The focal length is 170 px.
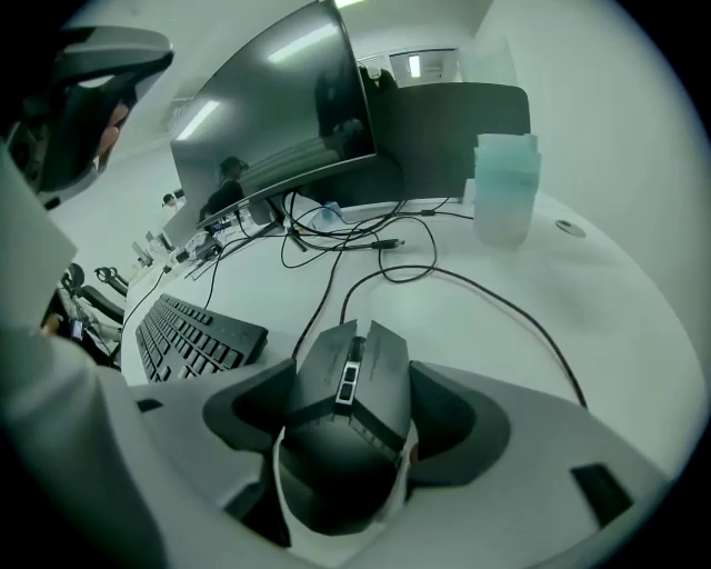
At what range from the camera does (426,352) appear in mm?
125

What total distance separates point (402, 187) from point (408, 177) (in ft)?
0.083

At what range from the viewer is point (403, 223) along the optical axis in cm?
28.6

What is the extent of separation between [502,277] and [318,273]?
0.232 metres

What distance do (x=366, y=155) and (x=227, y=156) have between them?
1.055 feet

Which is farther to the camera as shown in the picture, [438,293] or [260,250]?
[260,250]

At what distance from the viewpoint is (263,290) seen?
245mm

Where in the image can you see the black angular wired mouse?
[347,378]

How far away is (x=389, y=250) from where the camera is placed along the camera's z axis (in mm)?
237

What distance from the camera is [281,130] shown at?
22.4cm

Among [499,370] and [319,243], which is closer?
[499,370]

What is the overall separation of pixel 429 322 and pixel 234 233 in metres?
0.785

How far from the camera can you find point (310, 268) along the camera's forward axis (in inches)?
10.10

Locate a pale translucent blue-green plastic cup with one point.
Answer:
(504, 189)

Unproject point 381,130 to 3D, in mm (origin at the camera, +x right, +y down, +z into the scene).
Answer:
(53, -298, 267)

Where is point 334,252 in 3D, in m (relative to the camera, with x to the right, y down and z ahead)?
(-0.033, -0.045, 0.272)

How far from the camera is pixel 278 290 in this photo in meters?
0.236

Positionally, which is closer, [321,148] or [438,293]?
[438,293]

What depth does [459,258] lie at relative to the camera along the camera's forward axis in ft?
0.608
